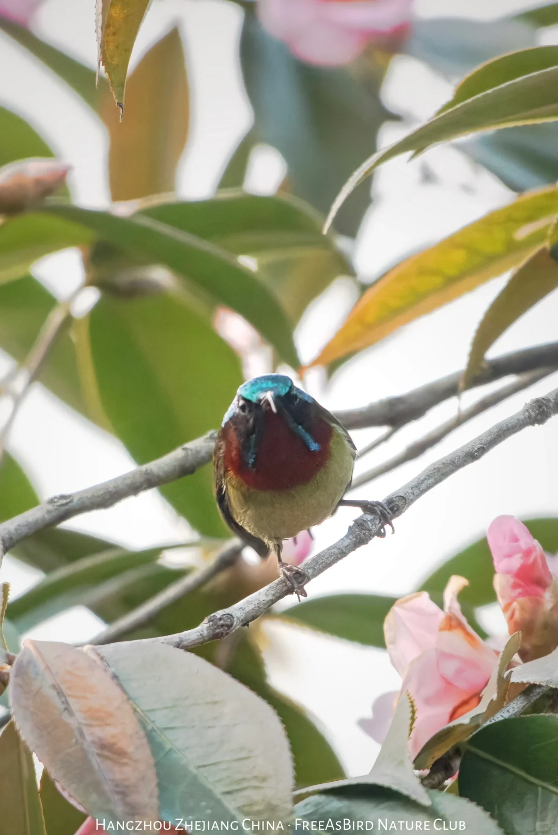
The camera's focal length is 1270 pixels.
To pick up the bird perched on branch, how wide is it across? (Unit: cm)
4.2 cm
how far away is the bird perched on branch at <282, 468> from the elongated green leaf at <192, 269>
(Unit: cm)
6.7 cm
